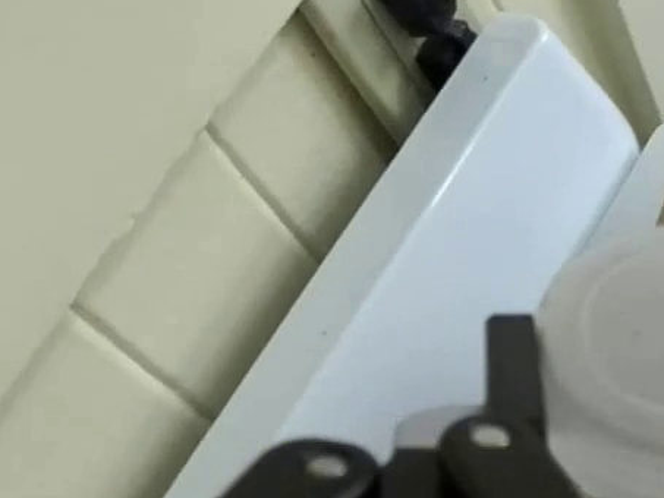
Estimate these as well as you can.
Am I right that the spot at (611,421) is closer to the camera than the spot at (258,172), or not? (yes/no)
Yes.

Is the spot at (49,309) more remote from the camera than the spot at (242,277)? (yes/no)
No.

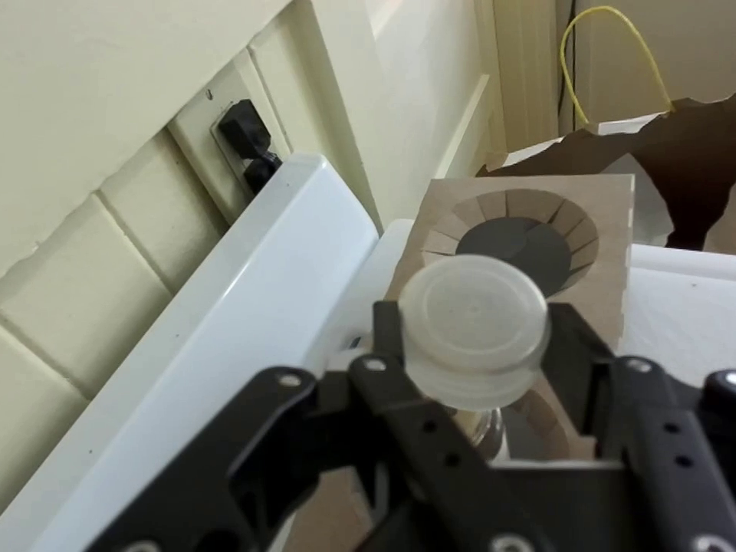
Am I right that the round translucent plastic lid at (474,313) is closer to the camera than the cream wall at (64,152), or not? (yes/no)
Yes.

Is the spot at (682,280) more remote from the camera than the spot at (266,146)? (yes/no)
No.

